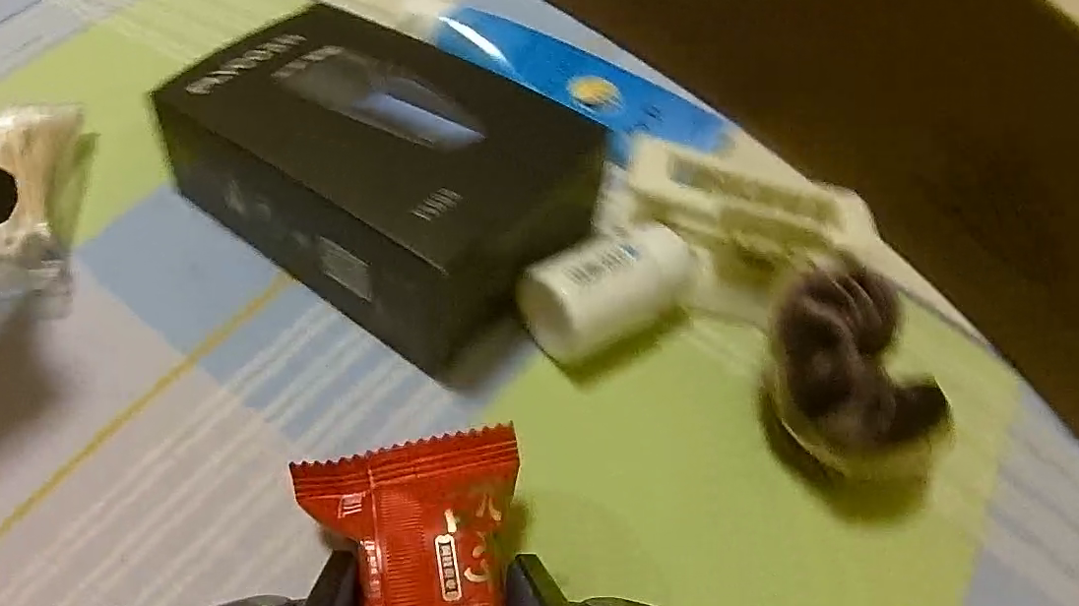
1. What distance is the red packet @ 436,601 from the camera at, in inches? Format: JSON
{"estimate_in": 5.0}
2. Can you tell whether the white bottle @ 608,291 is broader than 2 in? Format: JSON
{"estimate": false}
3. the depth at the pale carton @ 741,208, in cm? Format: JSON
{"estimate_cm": 20.6}
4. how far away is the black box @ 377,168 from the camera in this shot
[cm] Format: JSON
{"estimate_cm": 18.7}
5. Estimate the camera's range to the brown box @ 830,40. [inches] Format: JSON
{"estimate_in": 8.1}
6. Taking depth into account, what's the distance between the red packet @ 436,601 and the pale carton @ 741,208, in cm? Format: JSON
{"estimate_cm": 15.4}
